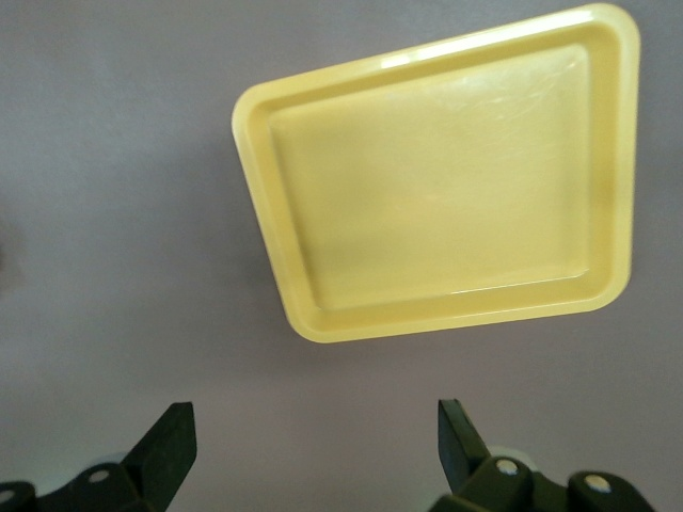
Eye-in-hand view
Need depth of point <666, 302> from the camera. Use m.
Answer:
0.406 m
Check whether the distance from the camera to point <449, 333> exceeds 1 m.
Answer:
no
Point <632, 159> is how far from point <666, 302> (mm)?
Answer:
166 mm
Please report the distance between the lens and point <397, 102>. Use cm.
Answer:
36.8 cm
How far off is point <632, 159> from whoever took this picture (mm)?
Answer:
335 mm
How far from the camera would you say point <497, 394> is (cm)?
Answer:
47.2 cm
